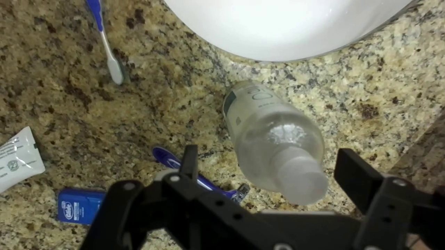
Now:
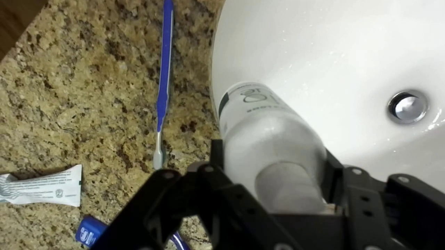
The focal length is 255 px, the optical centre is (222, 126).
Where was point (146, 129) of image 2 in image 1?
[88, 44]
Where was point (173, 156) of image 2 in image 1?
[132, 65]
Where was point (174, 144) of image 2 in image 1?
[127, 49]
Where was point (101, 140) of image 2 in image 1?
[40, 82]
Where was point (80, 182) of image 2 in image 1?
[35, 146]
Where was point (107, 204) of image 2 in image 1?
[81, 164]
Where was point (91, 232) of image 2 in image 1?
[75, 203]
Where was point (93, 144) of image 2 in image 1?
[32, 93]
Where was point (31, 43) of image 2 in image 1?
out of view
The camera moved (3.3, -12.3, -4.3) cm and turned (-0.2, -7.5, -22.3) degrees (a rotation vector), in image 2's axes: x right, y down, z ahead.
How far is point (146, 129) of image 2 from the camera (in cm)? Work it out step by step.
In image 1: (88, 44)
Lens distortion: small
Corrected for the turn = (88, 44) rotated by (0.2, 7.5, 22.3) degrees = (166, 11)
Shift in y = 11 - 129 = -118 px
Pixels from centre = 11 - 126 = -115 px
Depth = (focal length · move down - pixels from centre · move ahead) / shift = (255 · (-12.3) - (-115) · (-4.3)) / (-118) = (-3136.5 - 494.5) / (-118) = -3631 / (-118) = 30.8 cm
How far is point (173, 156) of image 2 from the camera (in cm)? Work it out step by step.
In image 1: (132, 65)
Lens distortion: small
Corrected for the turn = (132, 65) rotated by (0.2, 7.5, 22.3) degrees = (196, 43)
Shift in y = 43 - 156 = -113 px
Pixels from centre = 43 - 126 = -83 px
Depth = (focal length · move down - pixels from centre · move ahead) / shift = (255 · (-12.3) - (-83) · (-4.3)) / (-113) = (-3136.5 - 356.9) / (-113) = -3493.4 / (-113) = 30.9 cm
